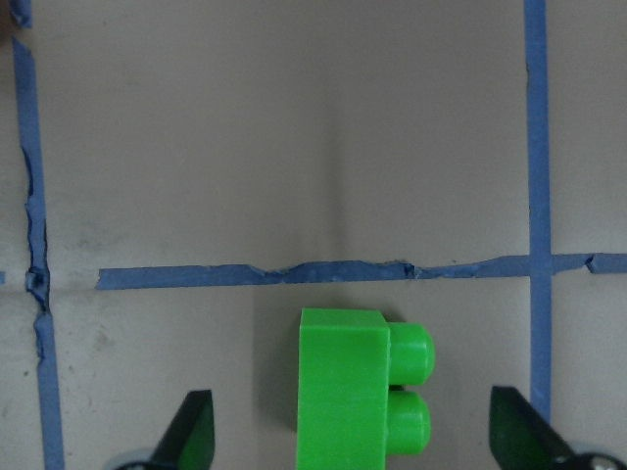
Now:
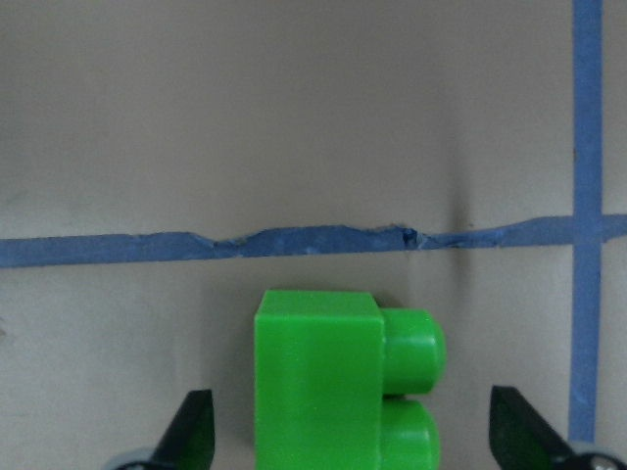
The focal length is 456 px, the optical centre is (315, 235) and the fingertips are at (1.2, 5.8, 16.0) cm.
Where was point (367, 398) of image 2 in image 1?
[377, 387]
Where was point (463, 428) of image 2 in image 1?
[450, 415]
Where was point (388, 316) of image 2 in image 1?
[393, 328]
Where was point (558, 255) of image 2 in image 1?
[519, 284]
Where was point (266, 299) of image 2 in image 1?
[304, 314]
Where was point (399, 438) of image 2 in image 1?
[400, 418]
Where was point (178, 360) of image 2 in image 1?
[236, 360]
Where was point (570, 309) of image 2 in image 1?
[529, 325]
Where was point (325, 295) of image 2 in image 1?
[347, 311]
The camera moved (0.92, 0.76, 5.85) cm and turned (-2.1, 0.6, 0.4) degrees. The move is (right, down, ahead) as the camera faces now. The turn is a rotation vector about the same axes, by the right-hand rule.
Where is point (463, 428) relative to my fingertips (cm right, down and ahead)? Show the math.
Match in image 1: (450, 415)
Lens distortion: small
With the camera's turn undone = (450, 415) rotated by (2.1, -0.6, -0.4) degrees = (444, 395)
Disparity in y = 395 − 428 = -33 px
Pixels from centre = 395 − 235 = 160 px
Depth = (focal length × move down − pixels from centre × move ahead) / disparity = (456 × 0.76 − 160 × 5.85) / (-33) = (346.56 − 936) / (-33) = -589.44 / (-33) = 17.9 cm
Right of the camera = (x − centre x) × depth / focal length = (463 − 315) × 17.9 / 456 = 5.8 cm
Down from the camera = (y − centre y) × depth / focal length = (428 − 235) × 17.9 / 456 = 7.6 cm
From the fingertips = (right, down, depth) − fingertips = (5.8, 7.6, 17.9) − (1.2, 5.8, 16.0) = (4.6, 1.8, 1.9) cm
Between the fingers? no
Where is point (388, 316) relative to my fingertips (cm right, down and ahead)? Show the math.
Match in image 1: (393, 328)
Lens distortion: small
With the camera's turn undone = (393, 328) rotated by (2.1, -0.6, -0.4) degrees = (388, 310)
Disparity in y = 310 − 316 = -6 px, too small to triangulate
Estimated depth ≈ 14.6 cm
Right of the camera = (x − centre x) × depth / focal length = (388 − 315) × 14.6 / 456 = 2.3 cm
Down from the camera = (y − centre y) × depth / focal length = (316 − 235) × 14.6 / 456 = 2.6 cm
From the fingertips = (right, down, depth) − fingertips = (2.3, 2.6, 14.6) − (1.2, 5.8, 16.0) = (1.1, -3.2, -1.4) cm
Between the fingers? no
